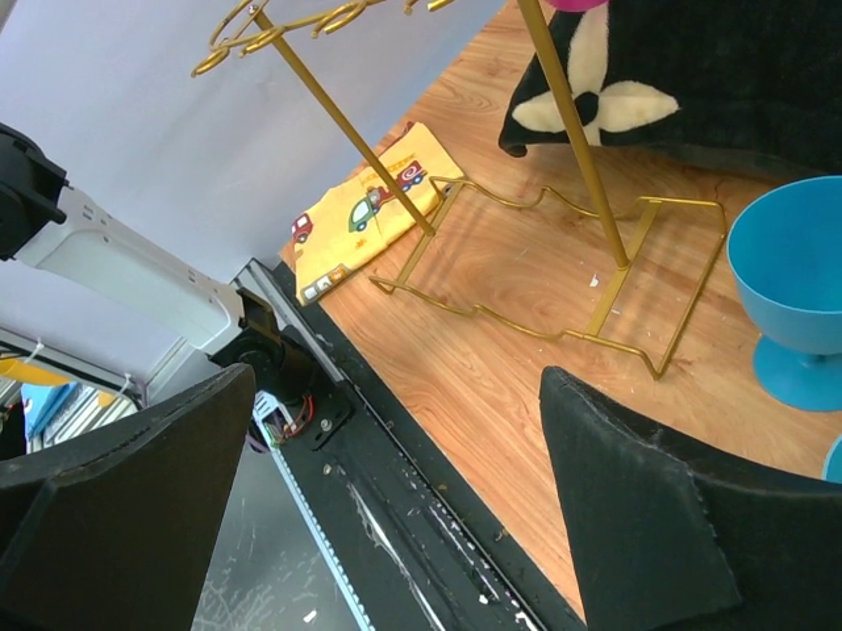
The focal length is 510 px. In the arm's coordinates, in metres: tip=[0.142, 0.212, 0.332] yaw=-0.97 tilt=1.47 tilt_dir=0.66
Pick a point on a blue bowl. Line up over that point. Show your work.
Blue bowl: pixel (784, 239)
Going straight down, the gripper lands at: (631, 545)
Gap right in the picture ≈ 0.145 m
Gap up in the picture ≈ 0.136 m
Picture right, in the arm's axes = (cos(yaw), sin(yaw)) = (cos(-0.97), sin(-0.97)) = (0.565, -0.825)
Picture up, in the arm's axes = (-sin(yaw), cos(yaw)) = (0.825, 0.565)
Move = gap right × picture right + gap up × picture up = 0.145 × (0.565, -0.825) + 0.136 × (0.825, 0.565) = (0.194, -0.043) m
Target = tip + move = (0.142, 0.212) + (0.194, -0.043) = (0.336, 0.169) m
Distance to move = √(0.194² + (-0.043)²) = 0.199 m
Lined up to begin with (within 0.02 m)? 0.199 ≥ 0.02, so no
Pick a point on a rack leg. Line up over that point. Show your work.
Rack leg: pixel (545, 49)
Going straight down, the gripper lands at: (631, 545)
Gap right in the picture ≈ 0.056 m (measured parallel to the ground, though from here the point appears left of the landing spot)
Gap up in the picture ≈ 0.218 m
Picture right, in the arm's axes = (cos(yaw), sin(yaw)) = (cos(-0.97), sin(-0.97)) = (0.565, -0.825)
Picture up, in the arm's axes = (-sin(yaw), cos(yaw)) = (0.825, 0.565)
Move = gap right × picture right + gap up × picture up = 0.056 × (0.565, -0.825) + 0.218 × (0.825, 0.565) = (0.211, 0.077) m
Target = tip + move = (0.142, 0.212) + (0.211, 0.077) = (0.353, 0.289) m
Distance to move = √(0.211² + 0.077²) = 0.225 m
Lined up to begin with (within 0.02 m)? 0.225 ≥ 0.02, so no
